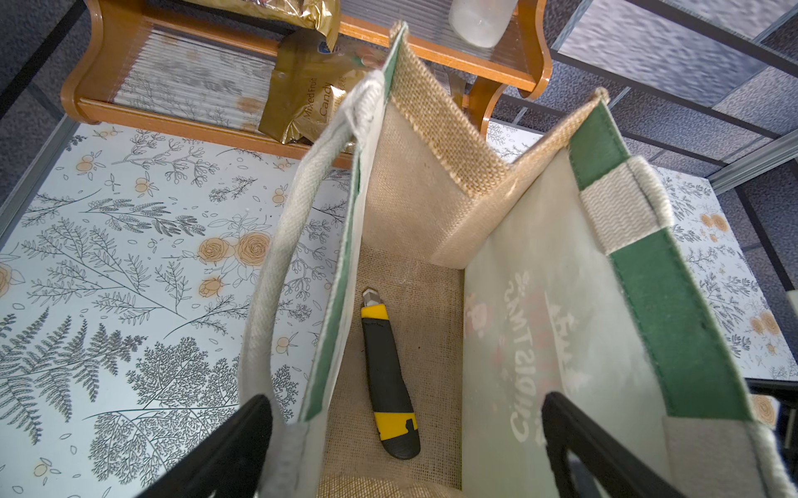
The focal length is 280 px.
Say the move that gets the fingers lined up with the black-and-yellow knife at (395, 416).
0.008 m left; 0.171 m down
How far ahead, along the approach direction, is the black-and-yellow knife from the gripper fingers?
0.110 m
